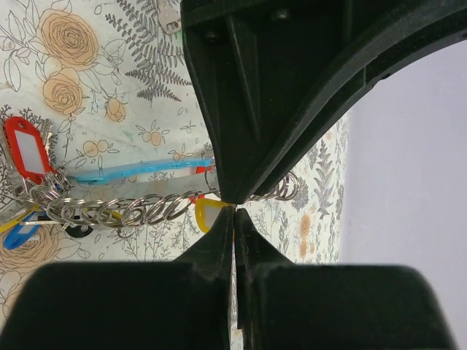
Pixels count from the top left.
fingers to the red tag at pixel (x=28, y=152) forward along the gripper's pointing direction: 4.7 centimetres
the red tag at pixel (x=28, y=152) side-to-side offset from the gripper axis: left 13.3 centimetres
